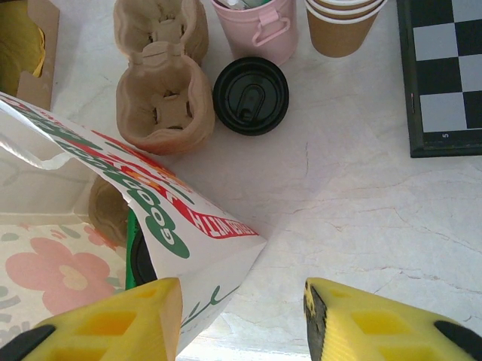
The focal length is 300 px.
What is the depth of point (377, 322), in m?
0.07
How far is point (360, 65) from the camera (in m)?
0.37
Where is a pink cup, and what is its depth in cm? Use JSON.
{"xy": [256, 26], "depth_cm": 30.8}
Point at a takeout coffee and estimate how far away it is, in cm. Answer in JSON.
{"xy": [251, 95], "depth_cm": 36.5}
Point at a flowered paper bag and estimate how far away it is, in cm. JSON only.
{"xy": [181, 226], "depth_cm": 14.5}
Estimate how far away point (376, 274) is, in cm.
32.9
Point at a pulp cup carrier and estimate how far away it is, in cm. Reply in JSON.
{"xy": [162, 105], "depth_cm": 37.5}
